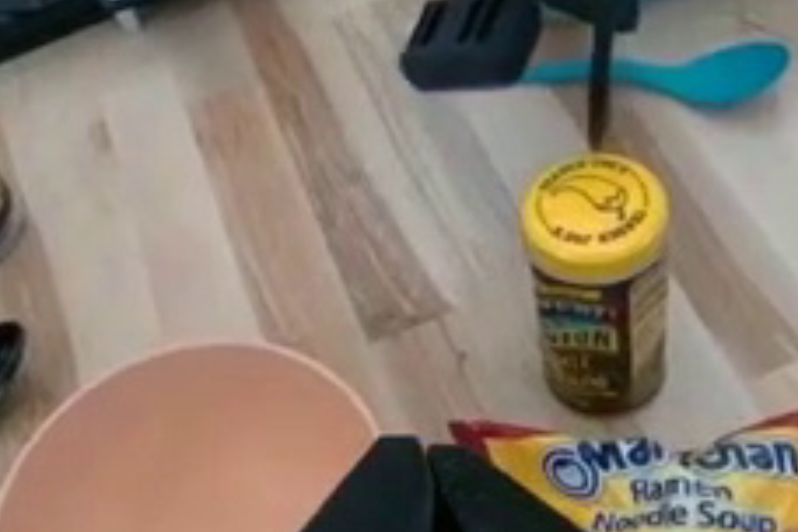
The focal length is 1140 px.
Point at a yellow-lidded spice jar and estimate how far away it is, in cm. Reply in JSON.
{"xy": [596, 215], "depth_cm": 38.1}
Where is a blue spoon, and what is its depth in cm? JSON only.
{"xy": [722, 78], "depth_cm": 53.5}
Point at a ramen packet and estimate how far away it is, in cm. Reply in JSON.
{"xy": [722, 516], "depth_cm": 36.1}
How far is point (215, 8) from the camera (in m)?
0.663
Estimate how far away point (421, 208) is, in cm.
54.1
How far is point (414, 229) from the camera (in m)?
0.535
